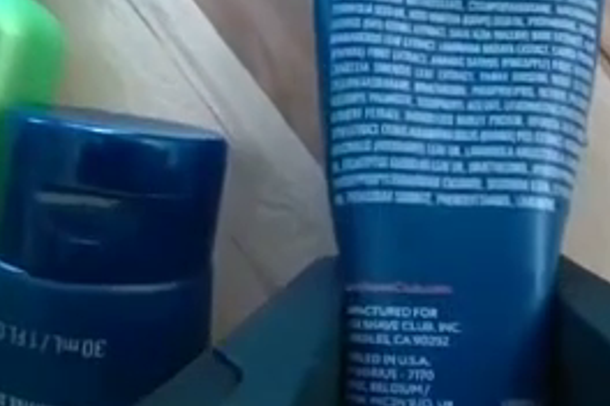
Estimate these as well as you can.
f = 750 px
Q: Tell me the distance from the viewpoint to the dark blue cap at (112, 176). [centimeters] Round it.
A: Approximately 9 cm.
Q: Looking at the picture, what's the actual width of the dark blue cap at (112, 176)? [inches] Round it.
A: Approximately 1 in.
